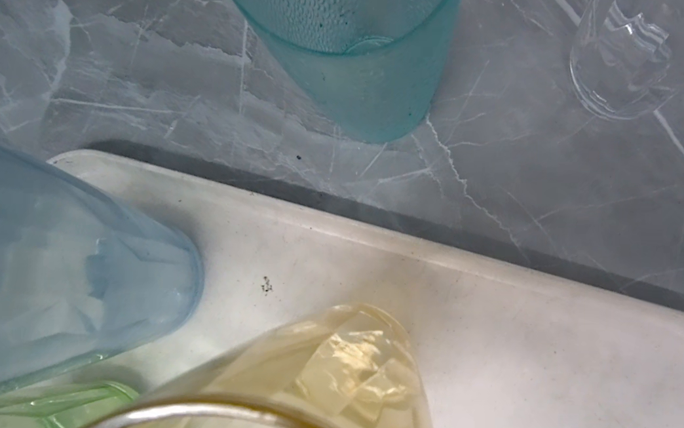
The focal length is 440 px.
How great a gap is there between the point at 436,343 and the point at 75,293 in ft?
0.510

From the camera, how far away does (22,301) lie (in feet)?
0.454

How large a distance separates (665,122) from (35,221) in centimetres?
28.3

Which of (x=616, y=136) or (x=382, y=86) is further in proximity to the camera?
(x=616, y=136)

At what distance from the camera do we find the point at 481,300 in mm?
227

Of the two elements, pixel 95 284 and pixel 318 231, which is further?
pixel 318 231

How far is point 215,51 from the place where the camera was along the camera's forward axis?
0.914 feet

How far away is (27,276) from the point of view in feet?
0.458

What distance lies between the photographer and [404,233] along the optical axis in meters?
0.244

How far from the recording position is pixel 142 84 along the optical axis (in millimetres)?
283

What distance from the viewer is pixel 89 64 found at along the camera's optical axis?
11.41 inches

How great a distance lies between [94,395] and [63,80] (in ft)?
0.529

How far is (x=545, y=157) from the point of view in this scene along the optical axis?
0.236 m

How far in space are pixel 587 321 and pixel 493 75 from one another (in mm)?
140

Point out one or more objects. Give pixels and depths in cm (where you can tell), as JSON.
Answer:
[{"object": "tall translucent amber tumbler", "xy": [326, 379]}, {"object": "flat cream tray", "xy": [565, 407], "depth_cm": 21.0}]

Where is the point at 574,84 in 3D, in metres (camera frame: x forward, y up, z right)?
(0.239, 0.070, 0.133)

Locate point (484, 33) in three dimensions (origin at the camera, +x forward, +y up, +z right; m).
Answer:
(0.253, 0.096, 0.083)

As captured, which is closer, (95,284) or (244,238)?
(95,284)
